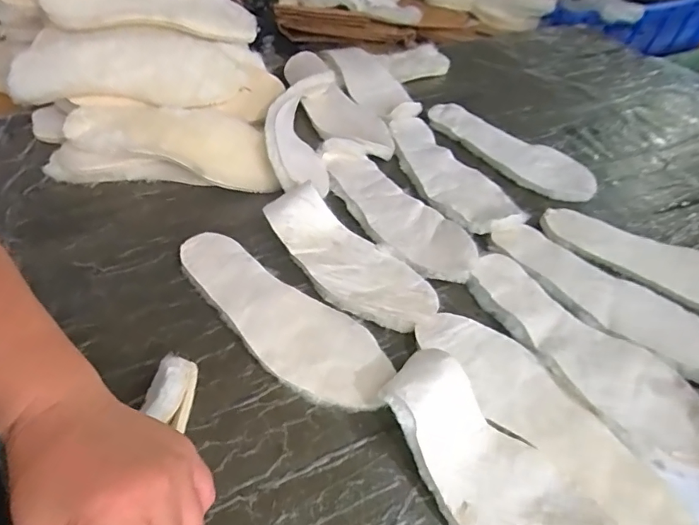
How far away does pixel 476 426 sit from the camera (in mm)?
417

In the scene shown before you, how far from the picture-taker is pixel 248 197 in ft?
2.02

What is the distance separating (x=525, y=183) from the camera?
67.7 cm

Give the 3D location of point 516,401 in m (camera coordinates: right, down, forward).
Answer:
(0.154, 0.128, 0.441)

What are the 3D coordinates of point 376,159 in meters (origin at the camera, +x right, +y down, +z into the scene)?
(0.039, -0.147, 0.681)

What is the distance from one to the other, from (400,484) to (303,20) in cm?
80.6

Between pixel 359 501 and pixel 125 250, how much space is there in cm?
36.6

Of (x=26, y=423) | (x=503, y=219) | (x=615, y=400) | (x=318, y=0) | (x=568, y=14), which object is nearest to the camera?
(x=26, y=423)

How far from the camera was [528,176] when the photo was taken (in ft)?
2.24

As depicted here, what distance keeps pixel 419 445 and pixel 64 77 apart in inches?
23.17

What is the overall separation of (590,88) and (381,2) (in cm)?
46.1

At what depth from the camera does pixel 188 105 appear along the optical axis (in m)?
0.62

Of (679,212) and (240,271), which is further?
(679,212)

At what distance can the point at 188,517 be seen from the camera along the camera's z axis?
0.897 feet

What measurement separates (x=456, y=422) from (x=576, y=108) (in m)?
0.67

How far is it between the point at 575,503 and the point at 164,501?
0.31 meters

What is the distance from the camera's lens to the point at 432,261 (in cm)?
54.7

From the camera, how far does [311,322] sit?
0.48 m

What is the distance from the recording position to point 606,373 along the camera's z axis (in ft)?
1.50

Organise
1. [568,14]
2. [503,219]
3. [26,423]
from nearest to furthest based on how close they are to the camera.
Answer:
[26,423] → [503,219] → [568,14]

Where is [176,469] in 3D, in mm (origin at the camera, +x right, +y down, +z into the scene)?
(-97, 116, 269)

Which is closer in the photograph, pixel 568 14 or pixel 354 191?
pixel 354 191

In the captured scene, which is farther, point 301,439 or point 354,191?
point 354,191
